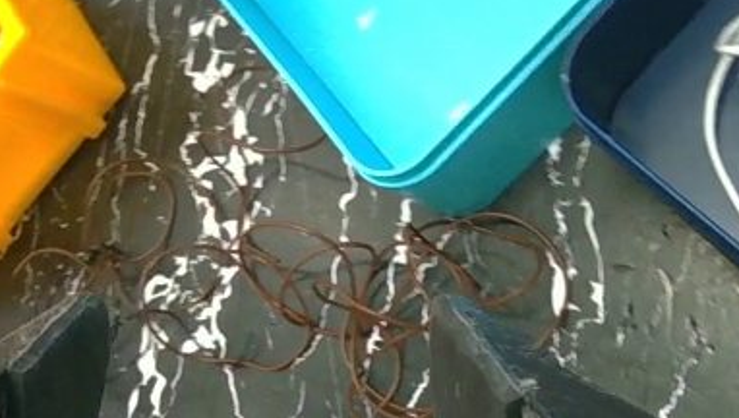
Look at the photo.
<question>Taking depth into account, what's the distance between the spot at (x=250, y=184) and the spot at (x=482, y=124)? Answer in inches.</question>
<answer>~5.7 in.</answer>
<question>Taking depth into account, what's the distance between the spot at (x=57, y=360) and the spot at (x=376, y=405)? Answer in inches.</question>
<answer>~8.6 in.</answer>
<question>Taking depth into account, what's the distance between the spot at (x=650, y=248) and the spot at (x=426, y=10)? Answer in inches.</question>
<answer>~5.3 in.</answer>
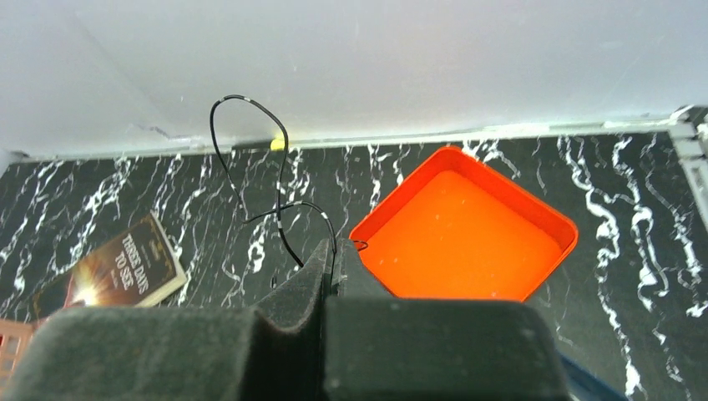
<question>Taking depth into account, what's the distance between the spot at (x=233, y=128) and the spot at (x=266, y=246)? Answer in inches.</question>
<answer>~8.5 in.</answer>
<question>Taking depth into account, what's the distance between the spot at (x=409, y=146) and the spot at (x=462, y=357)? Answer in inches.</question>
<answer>~20.2 in.</answer>
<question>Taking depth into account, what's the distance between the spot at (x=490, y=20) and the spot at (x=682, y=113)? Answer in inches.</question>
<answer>~12.4 in.</answer>
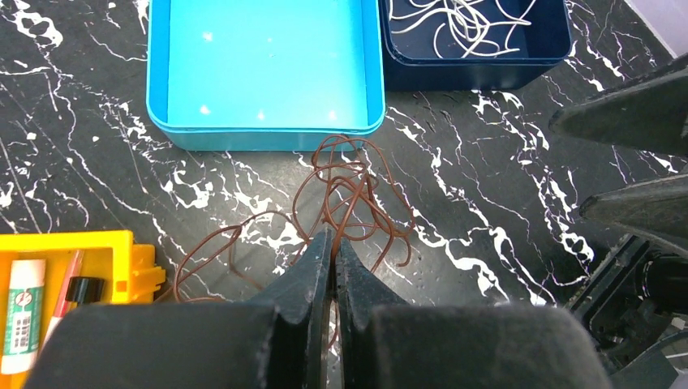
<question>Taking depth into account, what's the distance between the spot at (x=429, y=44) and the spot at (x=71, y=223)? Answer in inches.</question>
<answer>~14.6 in.</answer>
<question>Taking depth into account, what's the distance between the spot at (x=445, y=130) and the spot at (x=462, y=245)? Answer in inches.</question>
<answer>~4.7 in.</answer>
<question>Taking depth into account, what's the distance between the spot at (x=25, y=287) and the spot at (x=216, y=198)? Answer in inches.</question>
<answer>~5.9 in.</answer>
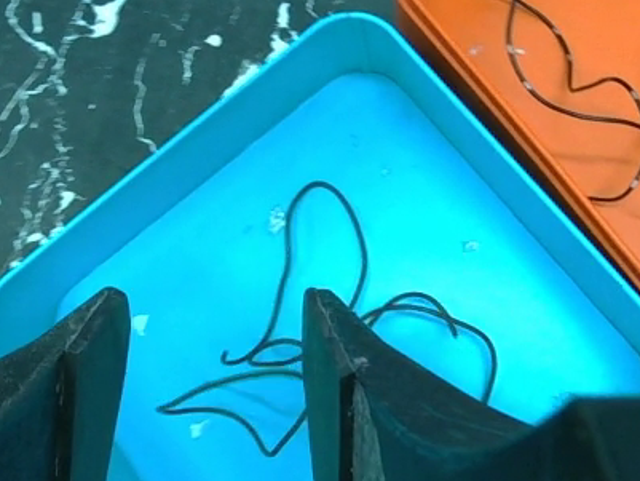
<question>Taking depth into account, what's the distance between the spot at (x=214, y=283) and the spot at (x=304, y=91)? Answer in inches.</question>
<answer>~3.4 in.</answer>
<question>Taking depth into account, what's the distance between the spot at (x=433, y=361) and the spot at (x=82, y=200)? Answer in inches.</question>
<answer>~6.5 in.</answer>
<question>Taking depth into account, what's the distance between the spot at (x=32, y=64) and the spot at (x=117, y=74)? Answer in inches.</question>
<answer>~1.8 in.</answer>
